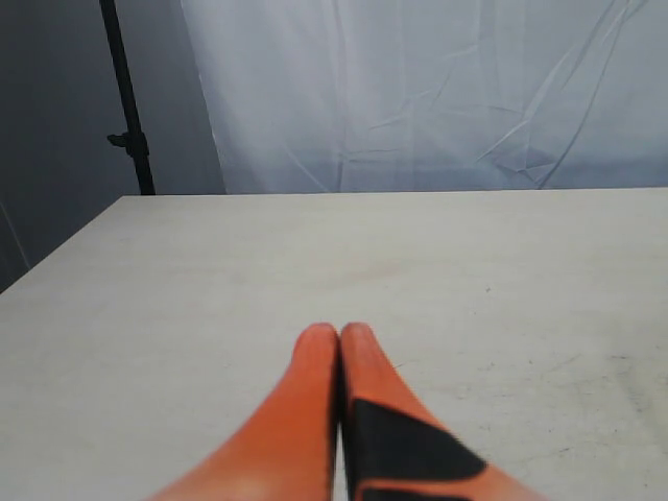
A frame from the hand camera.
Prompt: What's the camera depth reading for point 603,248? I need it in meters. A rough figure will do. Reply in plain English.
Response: The z-distance from the camera to point 603,248 is 0.53 m.

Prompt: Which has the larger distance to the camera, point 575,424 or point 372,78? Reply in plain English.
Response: Between point 575,424 and point 372,78, the more distant from the lens is point 372,78.

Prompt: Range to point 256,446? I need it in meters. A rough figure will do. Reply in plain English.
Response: As far as I can tell, point 256,446 is 0.07 m from the camera.

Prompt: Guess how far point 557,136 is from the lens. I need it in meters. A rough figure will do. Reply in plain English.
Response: As far as I can tell, point 557,136 is 0.71 m from the camera.

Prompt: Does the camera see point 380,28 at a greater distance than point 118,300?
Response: yes

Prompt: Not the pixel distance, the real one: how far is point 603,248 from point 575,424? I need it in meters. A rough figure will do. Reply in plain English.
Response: Going straight from point 603,248 to point 575,424 covers 0.25 m.

